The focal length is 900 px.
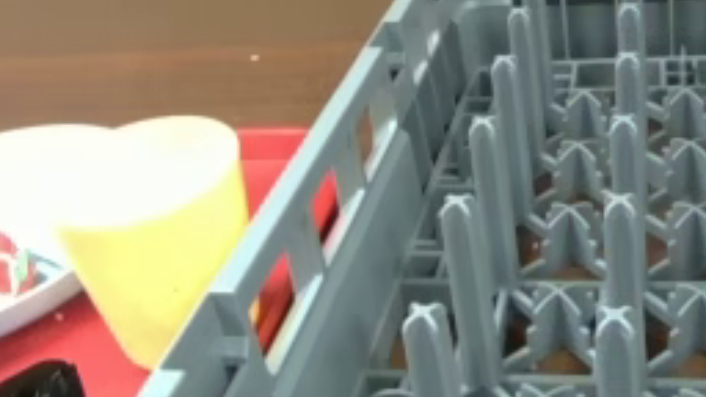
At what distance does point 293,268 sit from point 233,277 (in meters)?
0.038

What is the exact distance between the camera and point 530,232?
40.5 cm

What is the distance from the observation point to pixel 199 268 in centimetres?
35.9

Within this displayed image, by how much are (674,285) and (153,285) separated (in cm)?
19.9

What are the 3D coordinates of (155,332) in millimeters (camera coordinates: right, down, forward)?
(-73, 50, 374)

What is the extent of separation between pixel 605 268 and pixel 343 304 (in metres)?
0.112

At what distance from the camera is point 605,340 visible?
0.794 ft

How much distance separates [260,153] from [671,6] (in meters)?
0.249

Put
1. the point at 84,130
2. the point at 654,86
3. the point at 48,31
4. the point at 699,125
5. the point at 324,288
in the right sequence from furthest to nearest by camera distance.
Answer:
1. the point at 48,31
2. the point at 84,130
3. the point at 654,86
4. the point at 699,125
5. the point at 324,288

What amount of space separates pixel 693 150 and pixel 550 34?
0.155 m

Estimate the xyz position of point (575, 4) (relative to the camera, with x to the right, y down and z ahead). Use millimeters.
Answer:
(131, -114, 509)

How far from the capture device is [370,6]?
644 mm

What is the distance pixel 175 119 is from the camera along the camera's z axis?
0.389 metres

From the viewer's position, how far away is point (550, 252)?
37.6cm

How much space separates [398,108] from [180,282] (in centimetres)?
11.9

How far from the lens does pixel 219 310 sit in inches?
10.44

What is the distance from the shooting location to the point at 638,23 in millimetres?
449

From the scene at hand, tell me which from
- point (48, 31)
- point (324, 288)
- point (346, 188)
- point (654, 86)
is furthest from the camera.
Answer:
point (48, 31)

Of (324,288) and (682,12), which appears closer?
(324,288)

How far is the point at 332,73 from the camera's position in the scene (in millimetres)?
609

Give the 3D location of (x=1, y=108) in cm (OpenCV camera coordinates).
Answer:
(-23.7, -6.4, 66.2)

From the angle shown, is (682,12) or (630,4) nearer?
(630,4)

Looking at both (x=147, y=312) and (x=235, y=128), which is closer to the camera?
(x=147, y=312)
